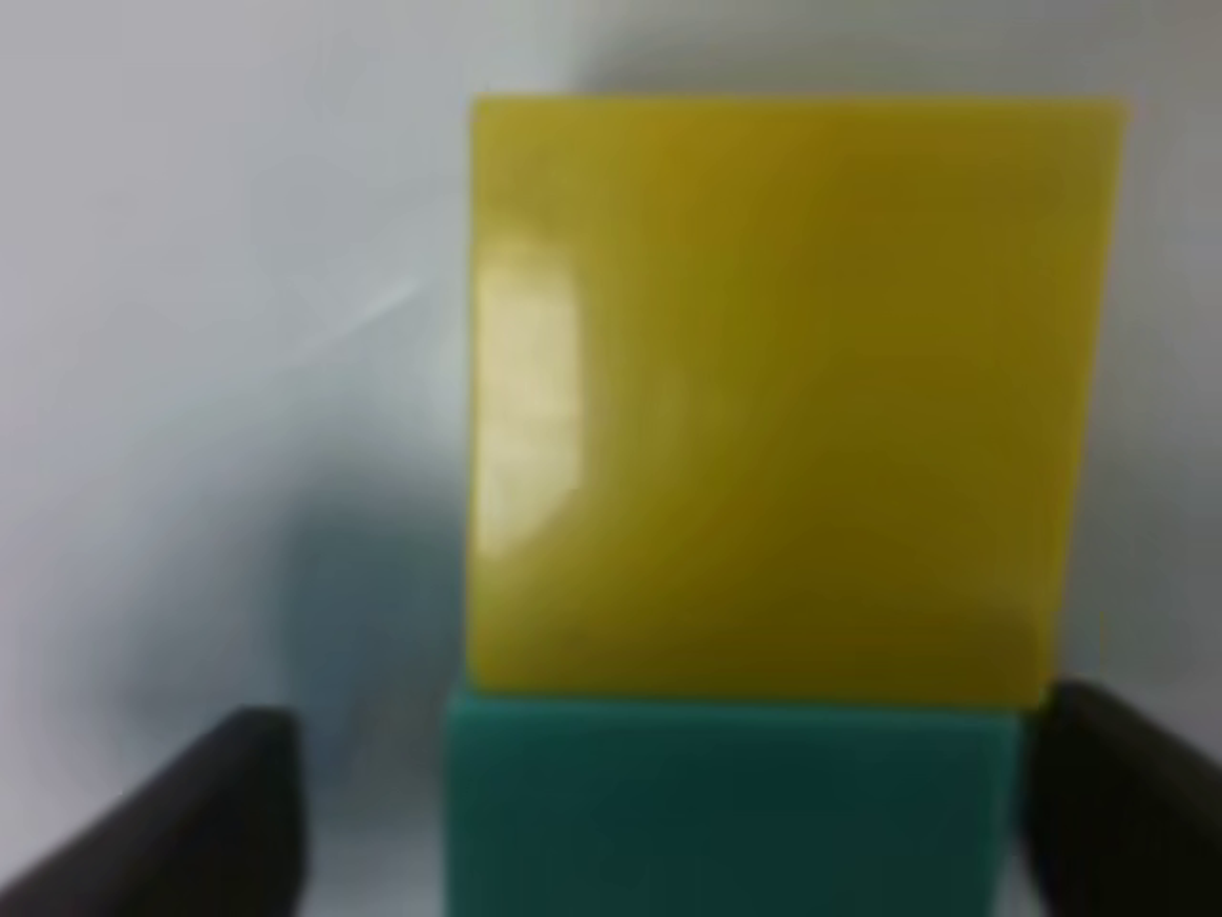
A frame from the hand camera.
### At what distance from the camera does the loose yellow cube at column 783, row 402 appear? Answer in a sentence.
The loose yellow cube at column 783, row 402 is at a depth of 9.1 centimetres.

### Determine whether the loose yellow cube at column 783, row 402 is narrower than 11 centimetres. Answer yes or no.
yes

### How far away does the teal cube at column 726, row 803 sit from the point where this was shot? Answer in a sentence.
The teal cube at column 726, row 803 sits 9.7 centimetres from the camera.

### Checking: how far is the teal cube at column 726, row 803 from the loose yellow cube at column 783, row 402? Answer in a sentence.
The real-world distance between the teal cube at column 726, row 803 and the loose yellow cube at column 783, row 402 is approximately 3.4 centimetres.

